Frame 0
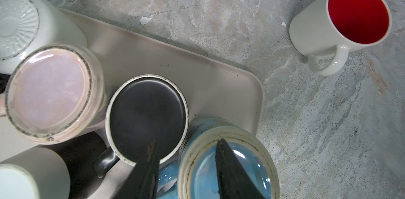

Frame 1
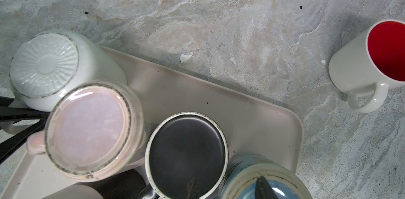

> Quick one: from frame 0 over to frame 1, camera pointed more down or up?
up
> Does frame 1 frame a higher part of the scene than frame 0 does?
yes
